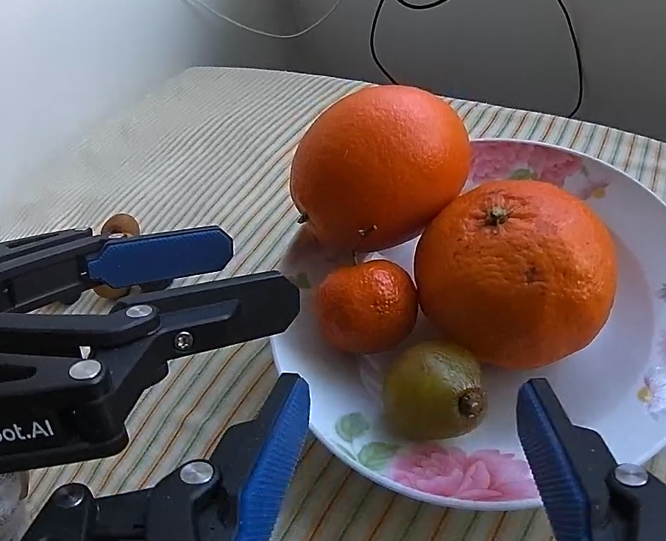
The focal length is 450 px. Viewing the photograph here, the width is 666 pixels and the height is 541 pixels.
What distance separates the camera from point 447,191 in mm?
161

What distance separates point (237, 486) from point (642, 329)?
15.2 centimetres

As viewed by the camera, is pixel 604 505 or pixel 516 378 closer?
pixel 604 505

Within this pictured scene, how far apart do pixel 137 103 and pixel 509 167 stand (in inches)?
16.89

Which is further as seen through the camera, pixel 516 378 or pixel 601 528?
pixel 516 378

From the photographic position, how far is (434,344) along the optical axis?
139mm

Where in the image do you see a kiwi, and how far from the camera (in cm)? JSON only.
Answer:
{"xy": [431, 391], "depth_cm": 12.6}

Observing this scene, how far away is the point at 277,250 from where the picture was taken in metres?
0.24

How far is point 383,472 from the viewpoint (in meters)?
0.12

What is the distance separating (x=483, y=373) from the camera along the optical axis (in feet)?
0.51

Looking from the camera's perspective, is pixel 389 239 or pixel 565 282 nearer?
pixel 565 282

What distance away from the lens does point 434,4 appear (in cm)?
45.0

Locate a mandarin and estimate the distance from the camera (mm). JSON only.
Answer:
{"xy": [366, 305], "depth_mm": 147}

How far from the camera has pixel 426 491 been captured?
115mm

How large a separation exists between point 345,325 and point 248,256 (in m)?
0.11

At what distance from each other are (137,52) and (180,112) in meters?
0.14

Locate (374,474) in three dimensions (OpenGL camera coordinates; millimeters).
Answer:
(11, -59, -122)

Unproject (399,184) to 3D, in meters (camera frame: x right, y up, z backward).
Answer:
(0.022, 0.029, -0.152)

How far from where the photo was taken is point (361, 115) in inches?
6.06
